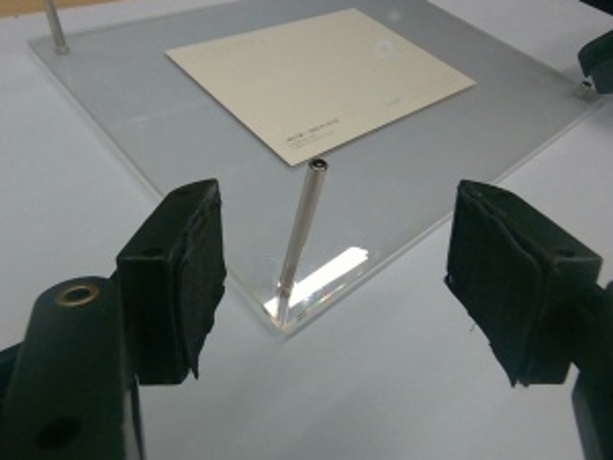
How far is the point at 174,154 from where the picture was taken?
23.3cm

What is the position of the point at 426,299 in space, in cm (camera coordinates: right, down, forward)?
(5.3, 3.1, 19.4)

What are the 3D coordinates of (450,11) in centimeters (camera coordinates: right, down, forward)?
(13.9, -21.1, 42.7)

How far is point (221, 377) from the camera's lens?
158mm

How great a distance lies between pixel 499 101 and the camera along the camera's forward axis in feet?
1.058

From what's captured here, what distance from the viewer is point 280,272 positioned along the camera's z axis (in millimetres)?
192

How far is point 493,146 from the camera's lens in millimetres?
282

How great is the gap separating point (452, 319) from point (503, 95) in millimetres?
216

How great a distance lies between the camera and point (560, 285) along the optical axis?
0.065 m

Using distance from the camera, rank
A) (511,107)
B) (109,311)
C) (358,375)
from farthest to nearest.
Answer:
(511,107) > (358,375) > (109,311)

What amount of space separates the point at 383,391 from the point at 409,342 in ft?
0.082

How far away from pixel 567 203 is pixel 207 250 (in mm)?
239

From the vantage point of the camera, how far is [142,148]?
9.20 inches

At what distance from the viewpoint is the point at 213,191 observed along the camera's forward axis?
0.318 ft

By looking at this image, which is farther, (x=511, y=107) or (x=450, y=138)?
(x=511, y=107)

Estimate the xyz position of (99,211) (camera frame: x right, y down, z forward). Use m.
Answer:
(-0.094, -0.008, 0.201)

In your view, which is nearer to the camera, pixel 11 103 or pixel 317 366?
pixel 317 366

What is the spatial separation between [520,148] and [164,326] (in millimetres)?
276

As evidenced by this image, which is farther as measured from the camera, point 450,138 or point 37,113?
point 450,138

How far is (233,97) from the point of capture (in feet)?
0.906

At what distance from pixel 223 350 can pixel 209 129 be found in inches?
5.35

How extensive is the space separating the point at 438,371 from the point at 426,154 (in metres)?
0.138

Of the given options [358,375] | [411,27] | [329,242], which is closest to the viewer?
[358,375]
